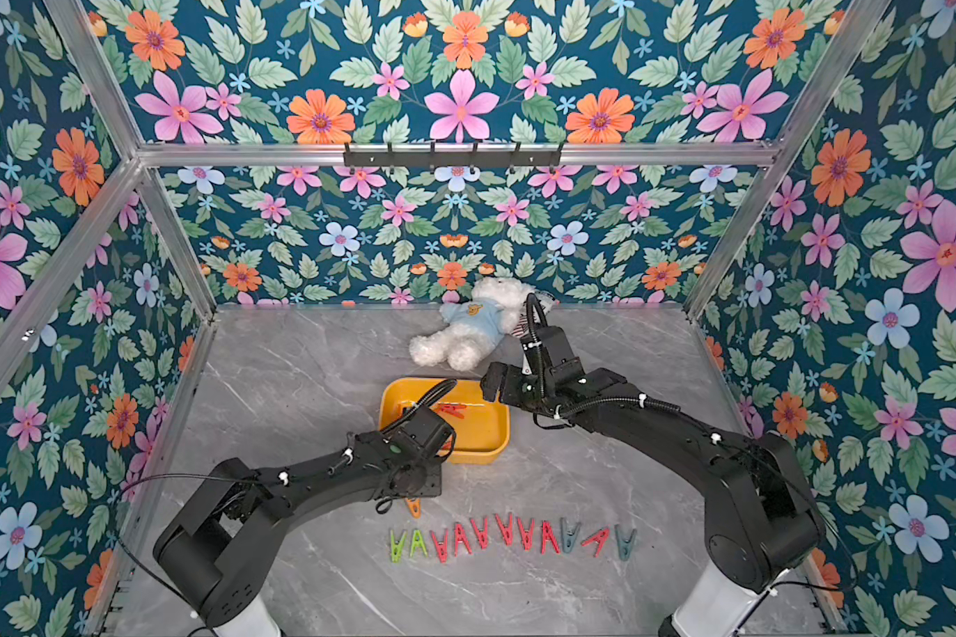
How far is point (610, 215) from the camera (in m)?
1.081
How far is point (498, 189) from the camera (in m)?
1.027
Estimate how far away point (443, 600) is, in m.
0.820
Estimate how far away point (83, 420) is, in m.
0.857
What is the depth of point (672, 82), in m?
0.861
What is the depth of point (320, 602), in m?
0.819
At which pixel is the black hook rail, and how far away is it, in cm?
(391, 159), 93.6 cm
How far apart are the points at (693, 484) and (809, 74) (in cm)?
77.4
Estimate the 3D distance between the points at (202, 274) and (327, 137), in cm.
47.5
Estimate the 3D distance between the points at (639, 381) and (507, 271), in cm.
38.0
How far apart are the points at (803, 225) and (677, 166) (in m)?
0.246
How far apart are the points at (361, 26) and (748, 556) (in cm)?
86.5
